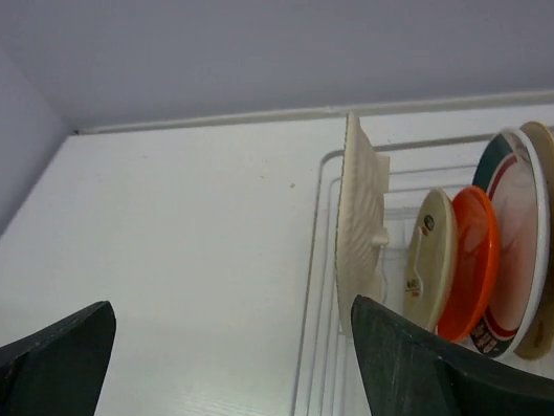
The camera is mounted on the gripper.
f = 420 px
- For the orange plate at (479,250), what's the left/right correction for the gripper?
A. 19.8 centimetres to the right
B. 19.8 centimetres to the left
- A. 19.8 centimetres to the right
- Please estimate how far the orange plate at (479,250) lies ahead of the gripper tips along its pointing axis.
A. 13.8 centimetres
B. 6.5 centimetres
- A. 13.8 centimetres
